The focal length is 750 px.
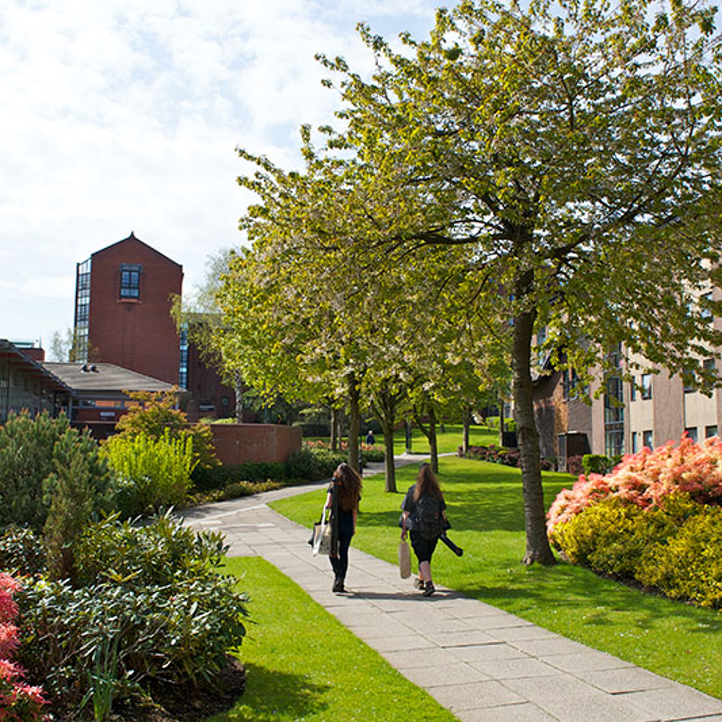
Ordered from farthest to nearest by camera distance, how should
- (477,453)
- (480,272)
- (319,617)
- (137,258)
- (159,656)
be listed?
(137,258) > (477,453) > (480,272) > (319,617) > (159,656)

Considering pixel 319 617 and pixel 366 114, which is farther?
pixel 366 114

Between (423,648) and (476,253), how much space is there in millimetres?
6830

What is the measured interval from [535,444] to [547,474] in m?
24.1

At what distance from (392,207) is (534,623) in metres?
5.93

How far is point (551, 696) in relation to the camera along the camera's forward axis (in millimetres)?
5513

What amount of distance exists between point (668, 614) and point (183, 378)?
71.6 metres

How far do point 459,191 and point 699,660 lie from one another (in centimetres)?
656

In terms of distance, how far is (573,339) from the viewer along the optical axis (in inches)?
401

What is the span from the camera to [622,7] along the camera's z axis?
10273mm

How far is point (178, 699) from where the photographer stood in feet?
17.5

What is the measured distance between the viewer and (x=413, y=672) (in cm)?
611

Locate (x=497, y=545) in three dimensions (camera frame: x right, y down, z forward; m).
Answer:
(2.47, 3.33, 13.53)

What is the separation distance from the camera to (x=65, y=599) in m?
5.44

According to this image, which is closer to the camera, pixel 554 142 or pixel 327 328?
pixel 554 142

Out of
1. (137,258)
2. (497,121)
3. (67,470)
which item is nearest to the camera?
(67,470)

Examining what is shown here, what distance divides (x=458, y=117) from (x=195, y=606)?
7.64 meters

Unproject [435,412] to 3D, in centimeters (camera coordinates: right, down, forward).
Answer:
(309, 214, 3113)

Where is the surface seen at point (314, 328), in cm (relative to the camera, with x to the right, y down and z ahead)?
(-88, -62, 1433)

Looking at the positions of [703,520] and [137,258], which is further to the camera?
[137,258]

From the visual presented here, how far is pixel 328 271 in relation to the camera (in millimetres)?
11039

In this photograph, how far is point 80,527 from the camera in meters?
6.21

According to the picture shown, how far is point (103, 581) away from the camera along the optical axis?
6155mm
